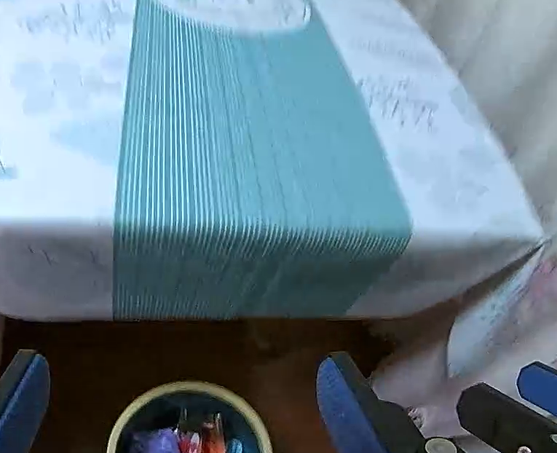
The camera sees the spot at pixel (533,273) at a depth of 474 mm.
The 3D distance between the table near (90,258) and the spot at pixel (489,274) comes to 422 mm.
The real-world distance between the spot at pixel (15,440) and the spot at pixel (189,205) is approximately 250 mm.
